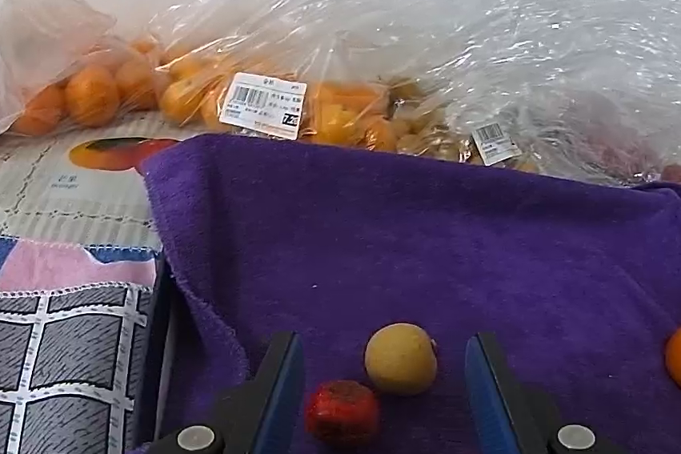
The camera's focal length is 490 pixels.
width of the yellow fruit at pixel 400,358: 27 millimetres.
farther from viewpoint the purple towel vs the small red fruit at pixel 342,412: The purple towel.
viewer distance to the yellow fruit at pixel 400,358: 170 millimetres.
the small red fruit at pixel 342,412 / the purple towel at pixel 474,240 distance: 153 millimetres.
